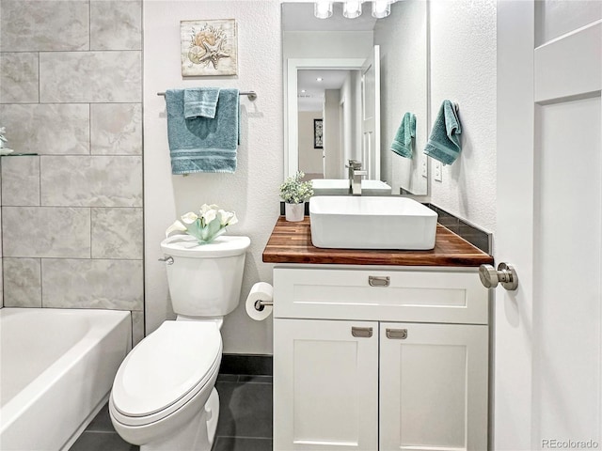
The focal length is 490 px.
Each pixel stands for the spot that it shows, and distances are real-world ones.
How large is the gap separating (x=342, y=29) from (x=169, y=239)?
1.30 m

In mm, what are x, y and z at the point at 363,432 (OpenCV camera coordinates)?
(214, 709, 1671)

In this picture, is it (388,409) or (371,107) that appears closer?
(388,409)

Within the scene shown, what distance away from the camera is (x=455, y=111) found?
1.89 m

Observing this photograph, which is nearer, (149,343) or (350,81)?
(149,343)

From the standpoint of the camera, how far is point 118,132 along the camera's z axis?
242cm

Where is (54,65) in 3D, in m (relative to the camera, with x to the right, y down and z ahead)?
(-1.21, -0.79, 2.40)

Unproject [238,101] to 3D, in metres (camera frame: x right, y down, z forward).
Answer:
(-0.30, -0.59, 2.32)

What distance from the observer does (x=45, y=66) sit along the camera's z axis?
2.40 metres

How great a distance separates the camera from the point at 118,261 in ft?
8.18

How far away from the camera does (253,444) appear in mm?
1953

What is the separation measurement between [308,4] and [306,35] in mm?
145

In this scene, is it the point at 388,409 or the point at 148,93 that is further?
the point at 148,93

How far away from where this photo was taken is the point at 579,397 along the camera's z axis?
727 mm

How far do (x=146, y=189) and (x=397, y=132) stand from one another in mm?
1279

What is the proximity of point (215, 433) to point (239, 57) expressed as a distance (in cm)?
172

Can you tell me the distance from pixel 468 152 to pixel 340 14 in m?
1.02

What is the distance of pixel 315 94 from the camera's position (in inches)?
93.4

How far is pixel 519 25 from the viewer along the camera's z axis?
2.86 feet

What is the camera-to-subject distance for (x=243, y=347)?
2.55 metres

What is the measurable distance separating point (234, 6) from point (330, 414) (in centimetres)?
189
